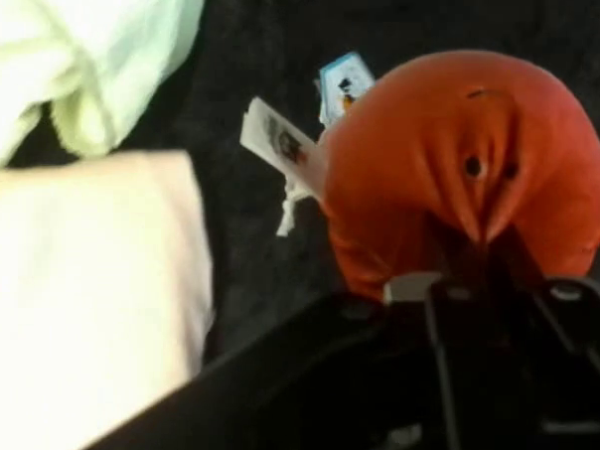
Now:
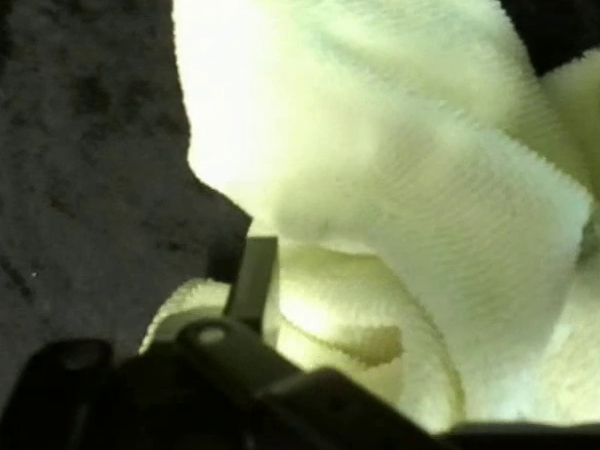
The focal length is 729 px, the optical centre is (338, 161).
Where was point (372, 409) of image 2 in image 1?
on the gripper
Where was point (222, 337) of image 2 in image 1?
on the gripper
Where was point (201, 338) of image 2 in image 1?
on the gripper
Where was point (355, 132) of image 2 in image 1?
out of view
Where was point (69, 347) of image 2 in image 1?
on the gripper
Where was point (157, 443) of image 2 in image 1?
on the gripper
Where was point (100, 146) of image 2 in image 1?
out of view
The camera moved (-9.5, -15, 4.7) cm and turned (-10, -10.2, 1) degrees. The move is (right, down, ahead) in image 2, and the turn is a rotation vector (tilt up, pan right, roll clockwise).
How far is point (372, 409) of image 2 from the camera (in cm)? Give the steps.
In image 1: it moves with the camera, so can't triangulate
Depth by eye ~ 9.0 cm
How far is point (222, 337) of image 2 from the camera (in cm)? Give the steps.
In image 1: it moves with the camera, so can't triangulate
Depth by eye ~ 11.4 cm
